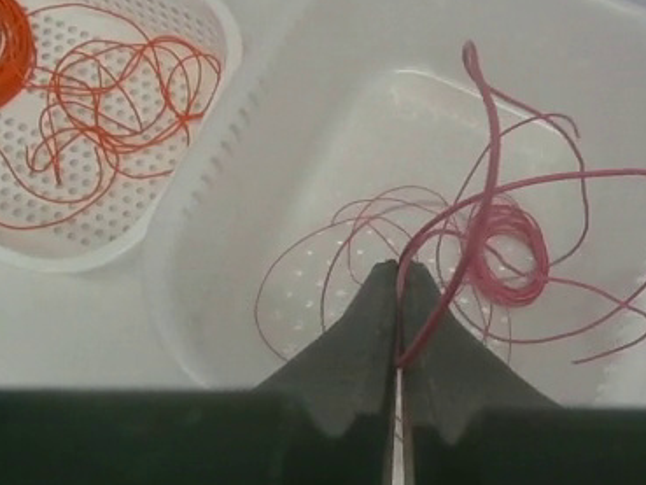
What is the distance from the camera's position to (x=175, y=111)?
0.57 m

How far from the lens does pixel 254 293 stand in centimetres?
53.1

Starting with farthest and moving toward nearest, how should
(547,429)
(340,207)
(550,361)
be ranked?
(340,207), (550,361), (547,429)

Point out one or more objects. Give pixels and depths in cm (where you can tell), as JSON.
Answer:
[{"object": "white tub", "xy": [330, 7], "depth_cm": 46.5}, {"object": "pink cable", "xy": [487, 156]}]

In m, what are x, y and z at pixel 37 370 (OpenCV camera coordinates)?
(-0.206, 0.092, 0.527)

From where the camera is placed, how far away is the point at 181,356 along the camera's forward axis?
0.38 m

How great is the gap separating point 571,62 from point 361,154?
18.1cm

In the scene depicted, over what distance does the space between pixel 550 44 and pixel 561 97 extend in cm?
5.2

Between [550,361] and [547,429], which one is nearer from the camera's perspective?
[547,429]

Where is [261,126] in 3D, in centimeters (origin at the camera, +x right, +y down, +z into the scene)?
(-3.9, -7.6, 45.5)

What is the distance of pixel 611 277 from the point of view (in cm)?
43.9

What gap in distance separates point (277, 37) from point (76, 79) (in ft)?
0.77

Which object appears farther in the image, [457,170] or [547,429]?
[457,170]

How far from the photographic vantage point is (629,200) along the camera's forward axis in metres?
0.46

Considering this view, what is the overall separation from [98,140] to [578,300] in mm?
402

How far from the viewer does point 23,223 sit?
554 millimetres

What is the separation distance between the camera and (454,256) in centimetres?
53.5

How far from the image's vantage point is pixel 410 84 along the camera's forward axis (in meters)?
0.57
